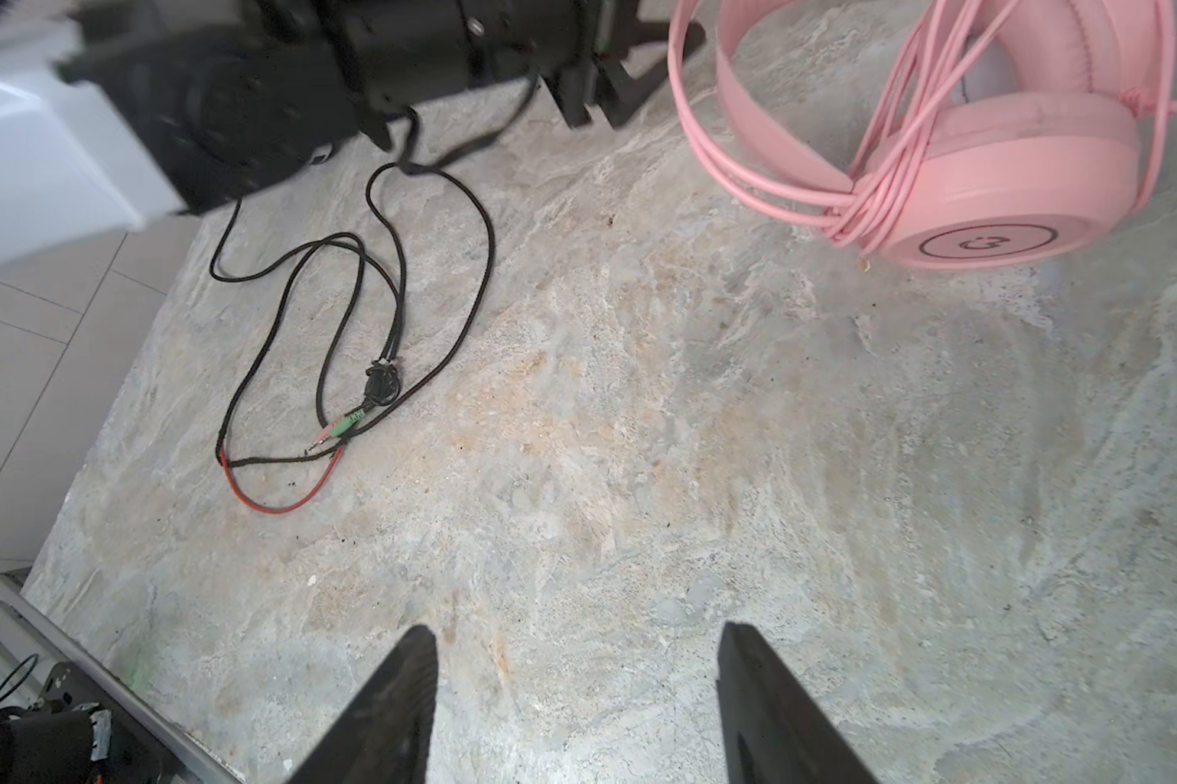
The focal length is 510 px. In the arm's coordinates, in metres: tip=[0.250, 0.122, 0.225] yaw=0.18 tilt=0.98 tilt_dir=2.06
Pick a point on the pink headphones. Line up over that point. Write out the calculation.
Pink headphones: at (993, 174)
Spot straight below the gripper: (738, 635)
Error right in the image ≈ 0.125 m
Error up in the image ≈ 0.138 m
Image right, in the arm's axes = (cos(yaw), sin(yaw)) = (cos(0.18), sin(0.18)) = (0.984, 0.179)
Image up, in the arm's axes = (-sin(yaw), cos(yaw)) = (-0.179, 0.984)
Move = error right × image right + error up × image up = 0.125 × (0.984, 0.179) + 0.138 × (-0.179, 0.984) = (0.098, 0.158) m
Goal = tip + move = (0.250, 0.122) + (0.098, 0.158) = (0.348, 0.280) m
Length of the move = √(0.098² + 0.158²) = 0.186 m
Lined up already (within 0.02 m)? 0.186 ≥ 0.02, so no
